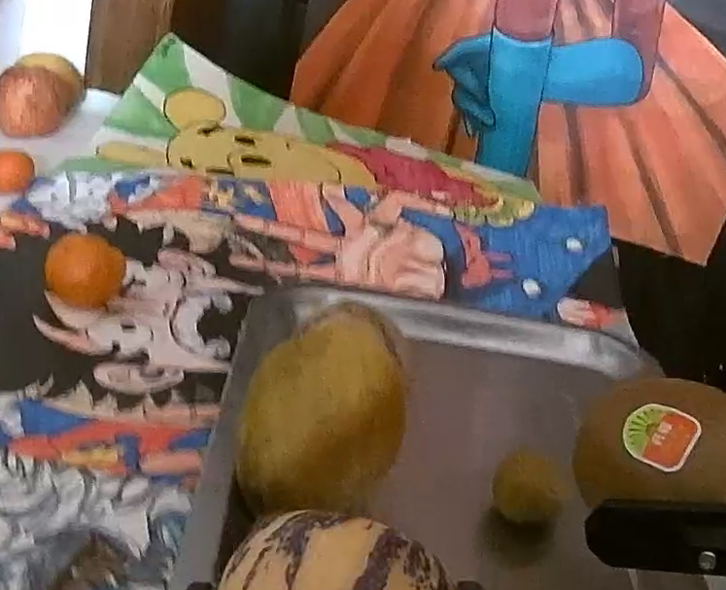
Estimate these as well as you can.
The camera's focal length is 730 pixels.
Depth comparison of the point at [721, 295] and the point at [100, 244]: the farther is the point at [721, 295].
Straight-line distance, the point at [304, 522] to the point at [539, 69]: 79.7 cm.
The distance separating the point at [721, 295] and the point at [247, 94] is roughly 71.2 cm.
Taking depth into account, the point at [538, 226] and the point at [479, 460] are 21.1 cm apart.
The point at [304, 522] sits 13.3 cm from the camera.
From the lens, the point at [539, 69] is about 82.7 cm away.
